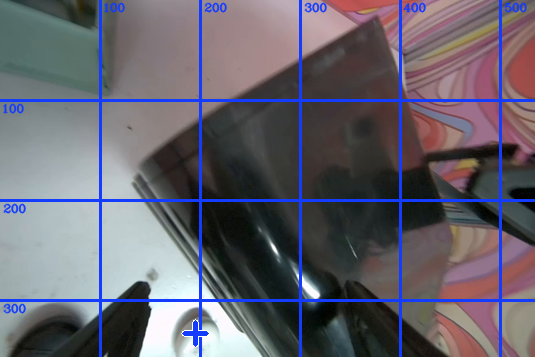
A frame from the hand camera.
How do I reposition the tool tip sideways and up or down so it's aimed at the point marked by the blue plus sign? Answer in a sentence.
To line the gripper up with the point marked by the blue plus sign, it should move 5 centimeters left and 15 centimeters down.
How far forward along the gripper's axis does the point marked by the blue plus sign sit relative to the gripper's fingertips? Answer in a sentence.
For the fingertips to be even with the point marked by the blue plus sign, the arm must advance 6 centimeters.
